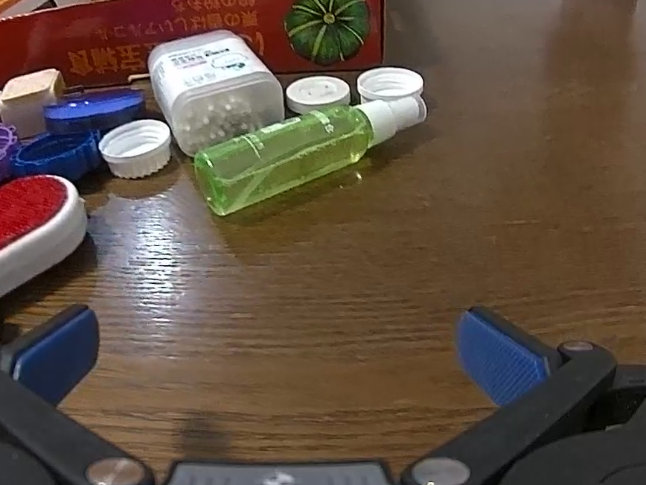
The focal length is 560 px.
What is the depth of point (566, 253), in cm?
22.1
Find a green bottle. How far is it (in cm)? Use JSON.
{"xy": [277, 158], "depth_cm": 26.1}
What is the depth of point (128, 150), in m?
0.30
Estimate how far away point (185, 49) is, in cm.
33.9
